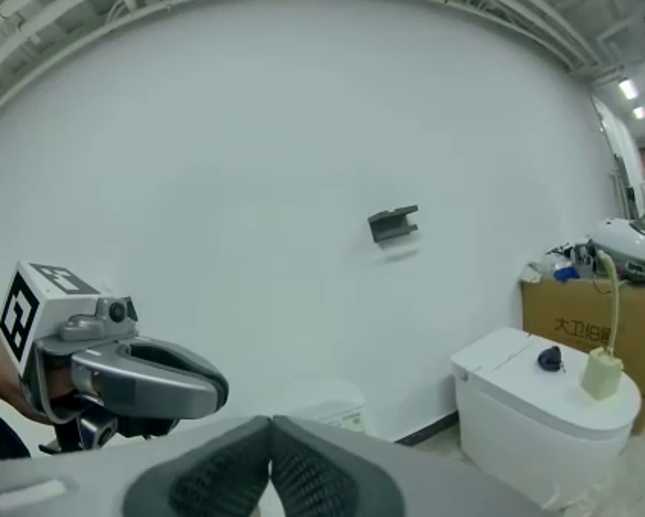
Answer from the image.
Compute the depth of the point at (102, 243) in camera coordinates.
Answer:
25.9 in
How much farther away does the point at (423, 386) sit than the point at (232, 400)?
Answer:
8.9 in
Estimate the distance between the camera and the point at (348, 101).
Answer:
38.6 in
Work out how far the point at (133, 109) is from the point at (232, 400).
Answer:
52.5 in
